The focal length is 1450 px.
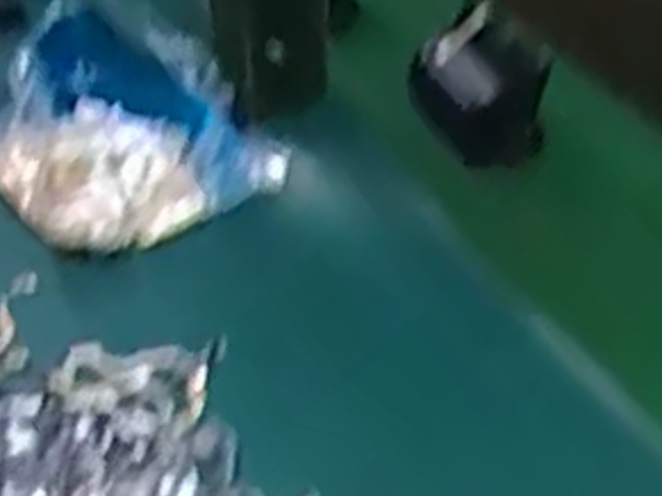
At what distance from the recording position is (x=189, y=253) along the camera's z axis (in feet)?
2.025

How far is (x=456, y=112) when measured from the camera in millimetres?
640

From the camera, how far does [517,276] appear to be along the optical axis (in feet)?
2.366

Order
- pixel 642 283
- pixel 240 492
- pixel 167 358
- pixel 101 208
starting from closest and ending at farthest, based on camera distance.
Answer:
1. pixel 240 492
2. pixel 167 358
3. pixel 101 208
4. pixel 642 283

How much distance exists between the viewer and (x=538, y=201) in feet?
2.347

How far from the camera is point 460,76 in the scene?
655 millimetres

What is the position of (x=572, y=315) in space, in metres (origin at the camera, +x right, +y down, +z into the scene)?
(0.127, 0.035, 0.765)

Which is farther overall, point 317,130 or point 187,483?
point 317,130

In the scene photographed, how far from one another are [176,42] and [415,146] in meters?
0.134

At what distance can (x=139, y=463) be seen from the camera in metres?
0.489

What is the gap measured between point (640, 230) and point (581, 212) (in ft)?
0.192

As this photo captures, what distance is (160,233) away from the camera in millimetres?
607

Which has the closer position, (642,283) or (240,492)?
(240,492)

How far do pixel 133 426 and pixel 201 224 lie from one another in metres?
0.137

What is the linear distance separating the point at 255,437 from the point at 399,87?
230 mm

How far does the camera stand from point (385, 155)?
666 mm

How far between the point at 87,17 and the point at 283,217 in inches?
4.97

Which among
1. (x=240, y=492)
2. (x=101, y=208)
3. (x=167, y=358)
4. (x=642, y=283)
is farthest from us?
(x=642, y=283)

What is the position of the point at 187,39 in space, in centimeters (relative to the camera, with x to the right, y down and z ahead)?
(-5.9, -8.6, 59.5)

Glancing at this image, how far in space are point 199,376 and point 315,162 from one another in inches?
5.89

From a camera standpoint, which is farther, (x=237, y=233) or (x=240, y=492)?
(x=237, y=233)

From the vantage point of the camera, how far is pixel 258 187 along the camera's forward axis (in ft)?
2.064

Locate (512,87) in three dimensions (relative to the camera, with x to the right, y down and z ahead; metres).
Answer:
(0.080, -0.071, 0.642)
